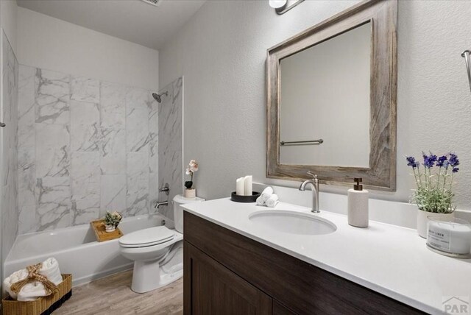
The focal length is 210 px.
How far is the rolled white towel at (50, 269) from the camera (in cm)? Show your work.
Edge pixels: (41, 263), (62, 280)
Real size ≈ 20.9 cm
Size in the image = √((62 - 41)² + (280 - 263)²) = 27 px
Distance from the camera = focal length × real size / size in the image = 210 × 20.9 / 27 = 162.6 cm
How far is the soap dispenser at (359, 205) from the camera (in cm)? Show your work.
Edge pixels: (358, 177), (358, 227)
Real size ≈ 20.2 cm
Size in the image = 227 - 177 = 50 px
Distance from the camera = focal length × real size / size in the image = 210 × 20.2 / 50 = 84.8 cm
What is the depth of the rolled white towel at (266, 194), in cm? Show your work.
Edge pixels: (271, 187), (261, 200)
Real size ≈ 10.2 cm
Size in the image = √((271 - 261)² + (200 - 187)²) = 16 px
Distance from the camera = focal length × real size / size in the image = 210 × 10.2 / 16 = 133.9 cm
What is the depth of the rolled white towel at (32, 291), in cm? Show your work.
Edge pixels: (16, 299), (46, 289)
Real size ≈ 21.9 cm
Size in the image = √((46 - 16)² + (299 - 289)²) = 32 px
Distance from the camera = focal length × real size / size in the image = 210 × 21.9 / 32 = 143.7 cm
